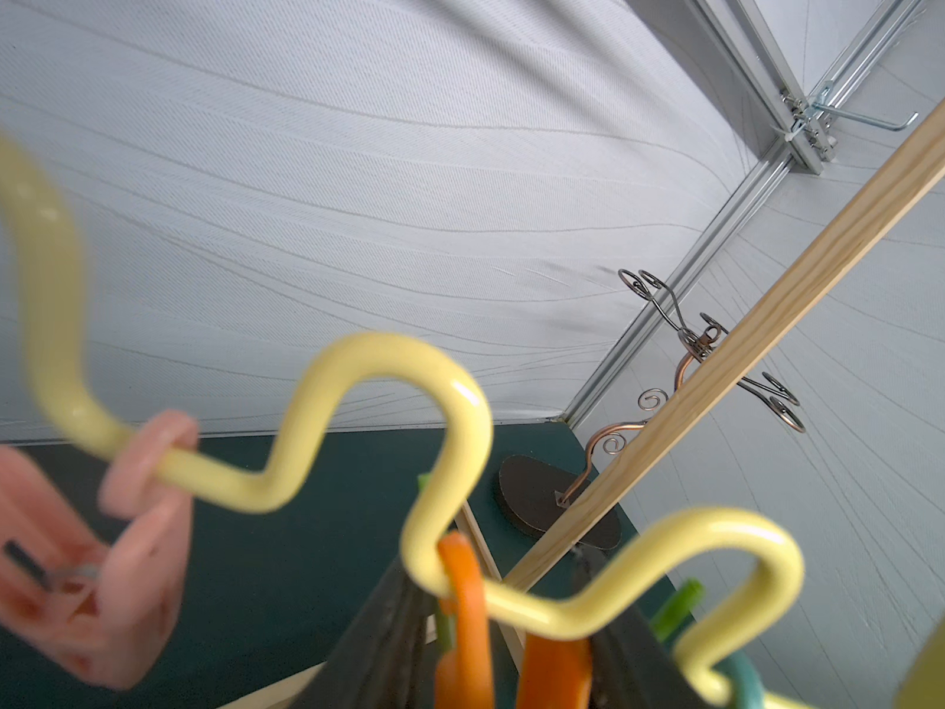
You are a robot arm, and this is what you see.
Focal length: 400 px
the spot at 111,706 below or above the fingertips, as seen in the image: below
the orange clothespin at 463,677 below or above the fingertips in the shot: below
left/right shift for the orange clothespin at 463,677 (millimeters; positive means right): -8
